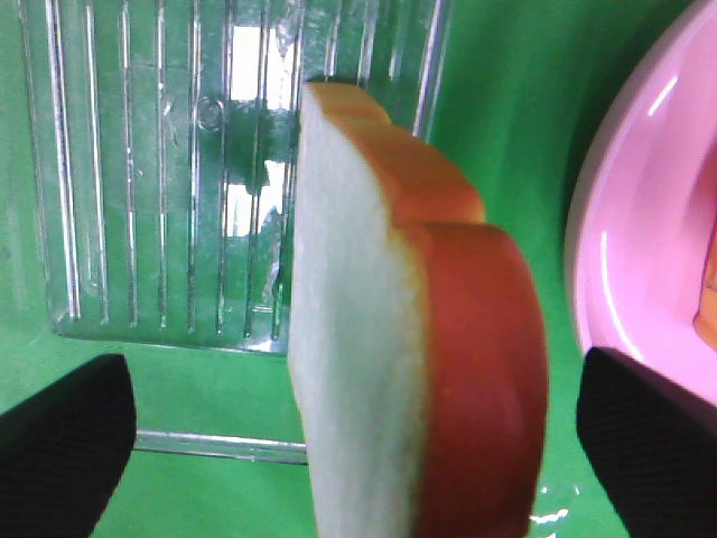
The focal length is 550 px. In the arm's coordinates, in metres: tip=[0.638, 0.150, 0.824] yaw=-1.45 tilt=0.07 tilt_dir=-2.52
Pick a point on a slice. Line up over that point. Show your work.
Slice: at (381, 369)
Spot straight below the gripper: (355, 389)
Gap right in the image ~ 0.003 m
Gap up in the image ~ 0.024 m
Image right, in the arm's axes = (cos(yaw), sin(yaw)) = (cos(-1.45), sin(-1.45)) = (0.121, -0.993)
Image up, in the arm's axes = (-sin(yaw), cos(yaw)) = (0.993, 0.121)
Move = gap right * image right + gap up * image up = 0.003 * (0.121, -0.993) + 0.024 * (0.993, 0.121) = (0.024, 0.000) m
Goal = tip + move = (0.638, 0.150) + (0.024, 0.000) = (0.662, 0.150) m
Distance to move = sqrt(0.024**2 + 0.000**2) = 0.024 m
Lined up before the move (within 0.02 m)? 0.024 >= 0.02, so no
